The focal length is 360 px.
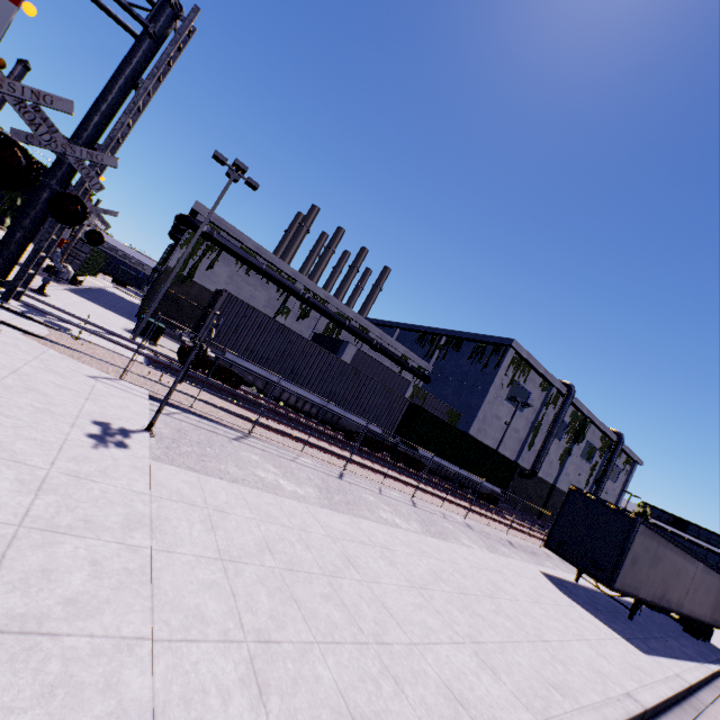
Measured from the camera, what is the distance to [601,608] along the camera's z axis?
45.6ft

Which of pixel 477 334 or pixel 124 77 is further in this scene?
pixel 477 334

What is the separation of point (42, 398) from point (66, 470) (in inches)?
99.8

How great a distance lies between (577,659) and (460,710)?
5280 millimetres

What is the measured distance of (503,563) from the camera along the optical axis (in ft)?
41.4

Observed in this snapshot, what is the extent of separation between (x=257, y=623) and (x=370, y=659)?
1.47 meters

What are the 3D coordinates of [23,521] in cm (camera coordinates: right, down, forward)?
(-335, 160, 357)

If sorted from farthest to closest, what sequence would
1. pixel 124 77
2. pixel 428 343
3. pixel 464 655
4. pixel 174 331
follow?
pixel 428 343 > pixel 174 331 > pixel 124 77 > pixel 464 655

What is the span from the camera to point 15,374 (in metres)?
6.78

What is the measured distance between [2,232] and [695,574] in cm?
7701

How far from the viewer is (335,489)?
37.4 ft

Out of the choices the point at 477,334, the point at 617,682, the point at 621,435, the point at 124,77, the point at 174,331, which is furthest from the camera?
the point at 621,435

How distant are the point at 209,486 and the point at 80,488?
2.19 metres

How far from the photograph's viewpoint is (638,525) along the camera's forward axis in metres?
13.1

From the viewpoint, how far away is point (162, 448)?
807cm

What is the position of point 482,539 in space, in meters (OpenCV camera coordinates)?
(5.62, 8.26, 16.56)

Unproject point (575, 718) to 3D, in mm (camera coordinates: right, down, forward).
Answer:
(3165, 5264, 5289)

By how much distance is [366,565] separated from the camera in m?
6.67

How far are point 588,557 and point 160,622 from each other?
1572 centimetres

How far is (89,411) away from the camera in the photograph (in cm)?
691

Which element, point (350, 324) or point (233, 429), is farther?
point (350, 324)

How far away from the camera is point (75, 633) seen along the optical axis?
2797 millimetres

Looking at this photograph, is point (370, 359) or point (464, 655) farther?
point (370, 359)
